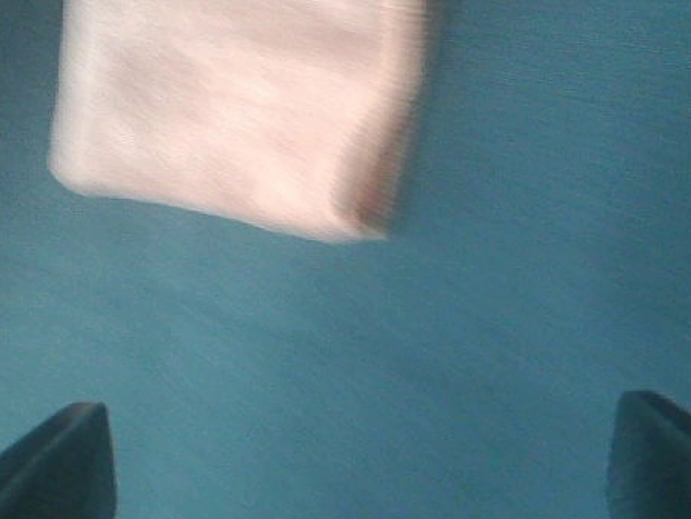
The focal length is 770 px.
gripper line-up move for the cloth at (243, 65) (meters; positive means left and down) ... +0.049, -0.024
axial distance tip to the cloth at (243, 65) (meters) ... 0.285
